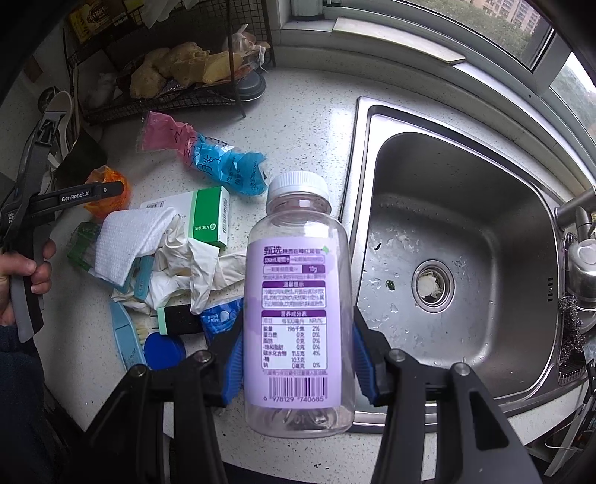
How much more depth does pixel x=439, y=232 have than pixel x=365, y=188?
Around 0.186 m.

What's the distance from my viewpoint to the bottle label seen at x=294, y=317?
Around 0.083 m.

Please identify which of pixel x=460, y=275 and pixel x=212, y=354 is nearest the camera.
Pixel x=212, y=354.

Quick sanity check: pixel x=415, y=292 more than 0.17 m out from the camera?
Yes.

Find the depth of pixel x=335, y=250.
Around 0.093 m.

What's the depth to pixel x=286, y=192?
Around 0.110 m.

